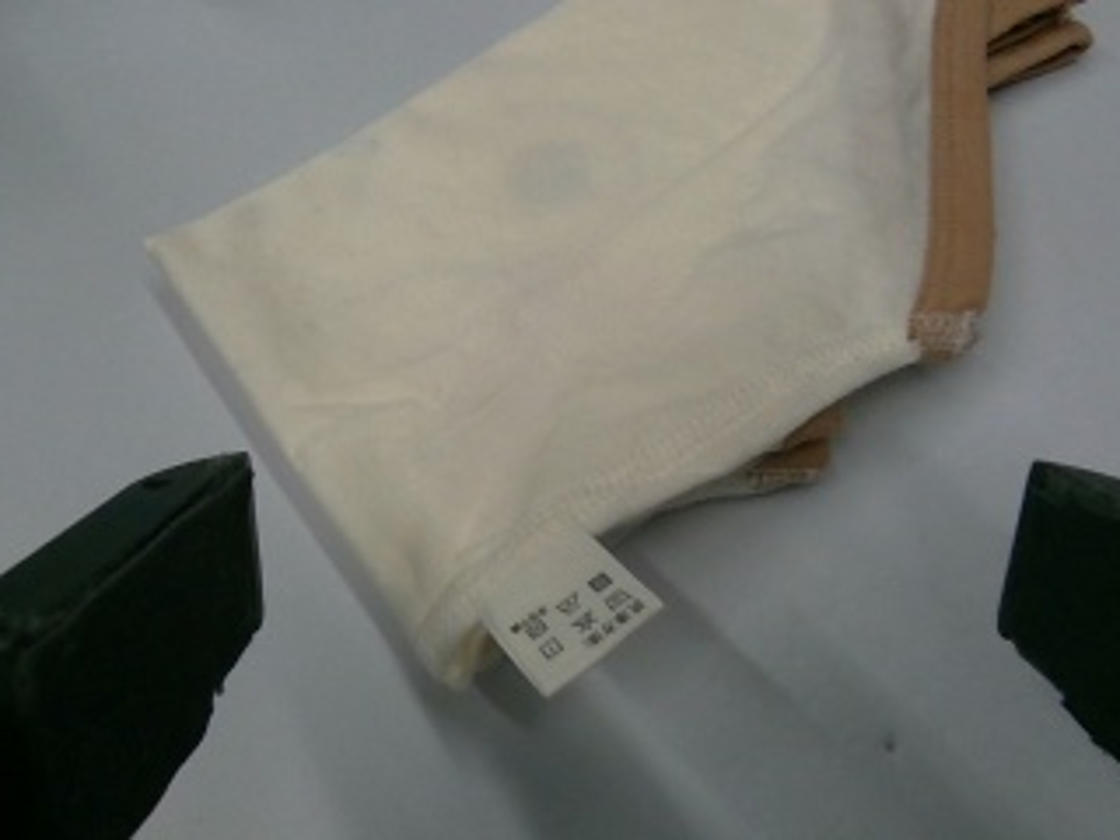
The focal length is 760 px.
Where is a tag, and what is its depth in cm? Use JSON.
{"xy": [568, 628], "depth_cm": 9.9}
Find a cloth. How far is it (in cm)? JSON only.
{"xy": [582, 299], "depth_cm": 15.7}
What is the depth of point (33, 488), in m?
0.165
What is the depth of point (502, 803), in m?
0.118
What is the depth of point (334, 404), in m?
0.148
